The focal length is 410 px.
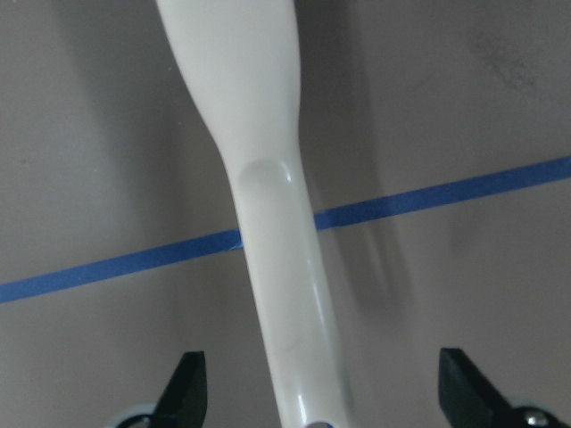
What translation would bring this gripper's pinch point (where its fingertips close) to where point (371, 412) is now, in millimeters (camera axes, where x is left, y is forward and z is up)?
(-34, 70, -52)

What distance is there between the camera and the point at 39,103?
0.178 m

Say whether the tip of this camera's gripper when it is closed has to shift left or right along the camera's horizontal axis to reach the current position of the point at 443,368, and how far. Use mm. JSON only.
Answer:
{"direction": "right", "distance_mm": 41}

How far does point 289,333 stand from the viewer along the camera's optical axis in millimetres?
121

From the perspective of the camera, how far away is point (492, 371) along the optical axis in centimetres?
21.8

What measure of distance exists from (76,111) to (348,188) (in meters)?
0.124

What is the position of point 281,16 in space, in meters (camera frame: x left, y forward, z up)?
(0.002, 0.116, 0.056)

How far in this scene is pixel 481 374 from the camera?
125 millimetres

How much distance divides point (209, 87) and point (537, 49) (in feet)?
0.441

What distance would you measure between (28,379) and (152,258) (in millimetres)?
109

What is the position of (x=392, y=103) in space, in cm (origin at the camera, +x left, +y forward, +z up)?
(-4.4, 17.4, 4.7)

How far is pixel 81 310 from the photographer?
21.3cm

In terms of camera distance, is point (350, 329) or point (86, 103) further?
point (350, 329)

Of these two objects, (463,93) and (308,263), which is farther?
(463,93)

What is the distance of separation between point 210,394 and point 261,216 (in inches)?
5.90

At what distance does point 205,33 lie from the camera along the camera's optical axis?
0.115 meters

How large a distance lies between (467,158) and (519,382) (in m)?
0.130

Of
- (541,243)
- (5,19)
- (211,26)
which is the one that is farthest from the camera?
(541,243)

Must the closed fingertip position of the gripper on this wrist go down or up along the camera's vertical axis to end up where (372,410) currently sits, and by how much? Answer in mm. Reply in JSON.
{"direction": "down", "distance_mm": 51}

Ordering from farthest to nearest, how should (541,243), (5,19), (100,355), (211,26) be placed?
(100,355) > (541,243) > (5,19) > (211,26)

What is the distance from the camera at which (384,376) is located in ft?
0.726

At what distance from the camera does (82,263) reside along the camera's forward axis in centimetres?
20.4

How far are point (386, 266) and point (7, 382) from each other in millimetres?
218

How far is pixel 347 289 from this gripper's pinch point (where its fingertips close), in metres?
0.052

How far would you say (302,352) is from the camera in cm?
12.1

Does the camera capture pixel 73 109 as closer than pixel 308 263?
No

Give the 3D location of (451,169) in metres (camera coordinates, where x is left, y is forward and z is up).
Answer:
(-0.072, 0.183, 0.020)
